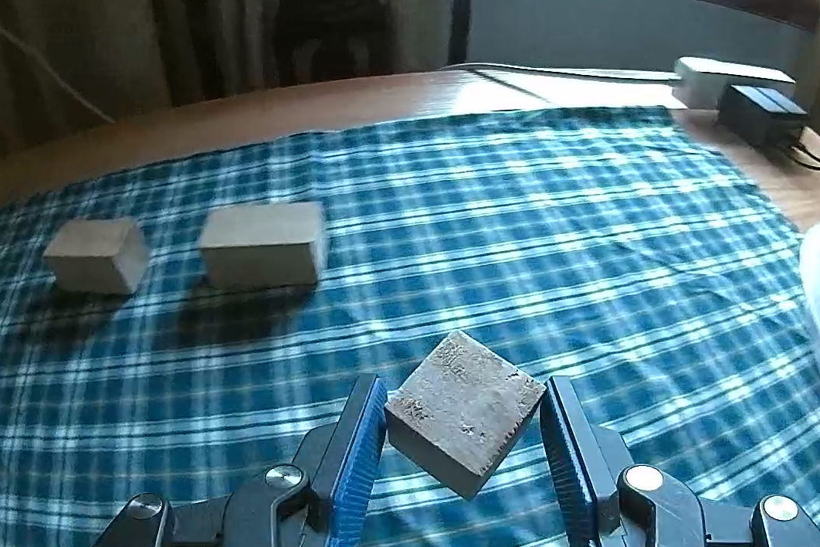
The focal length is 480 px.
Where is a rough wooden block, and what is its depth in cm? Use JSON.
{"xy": [463, 421], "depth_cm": 10.8}
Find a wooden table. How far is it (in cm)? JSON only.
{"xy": [98, 139], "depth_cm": 33.4}
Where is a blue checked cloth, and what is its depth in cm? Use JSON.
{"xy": [536, 232], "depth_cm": 26.7}
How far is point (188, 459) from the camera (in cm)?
15.8
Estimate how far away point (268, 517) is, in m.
0.063
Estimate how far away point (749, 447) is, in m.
0.173
